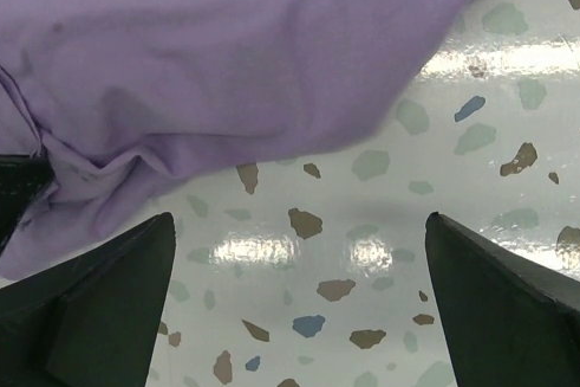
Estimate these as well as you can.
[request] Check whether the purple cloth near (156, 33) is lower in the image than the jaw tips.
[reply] No.
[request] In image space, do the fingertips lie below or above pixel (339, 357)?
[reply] In the photo, the fingertips are above pixel (339, 357).
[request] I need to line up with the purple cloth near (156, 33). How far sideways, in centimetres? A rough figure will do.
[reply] 7 cm left or so.
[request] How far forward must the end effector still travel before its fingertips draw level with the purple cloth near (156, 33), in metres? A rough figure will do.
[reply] Around 0.10 m forward.
